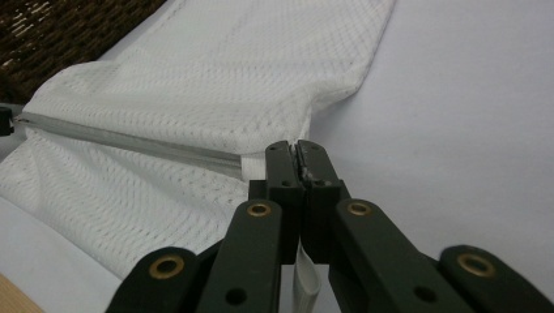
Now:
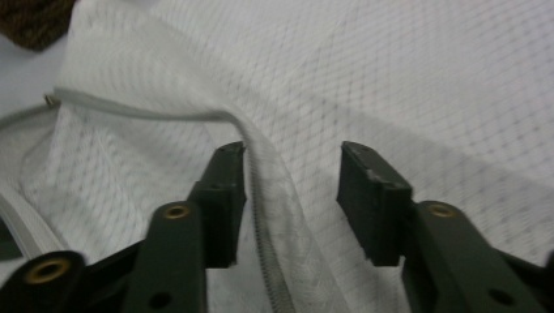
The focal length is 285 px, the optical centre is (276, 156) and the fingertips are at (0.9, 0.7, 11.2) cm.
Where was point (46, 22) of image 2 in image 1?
[38, 76]
